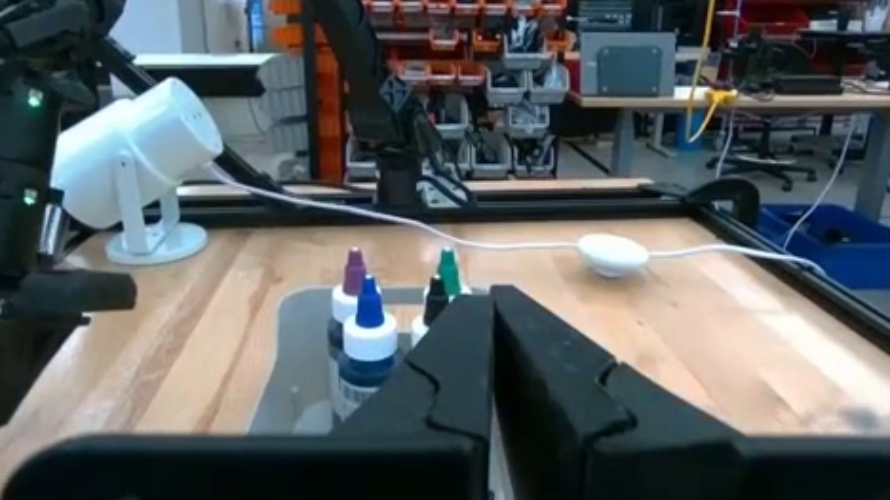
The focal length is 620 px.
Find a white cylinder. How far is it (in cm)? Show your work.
Position in the image: (156, 124)
Endpoints: (105, 109), (158, 197)
Apparent size = √((158 − 105)² + (197 − 109)²) = 103 px
Physical size ≈ 10.0 cm
Distance from the camera = focal length × physical size / apparent size = 620 × 10.0 / 103 = 60.2 cm
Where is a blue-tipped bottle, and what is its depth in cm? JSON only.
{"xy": [369, 333], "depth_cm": 30.5}
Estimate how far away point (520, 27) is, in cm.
215.1
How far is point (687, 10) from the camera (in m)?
3.650
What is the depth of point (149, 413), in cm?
39.8
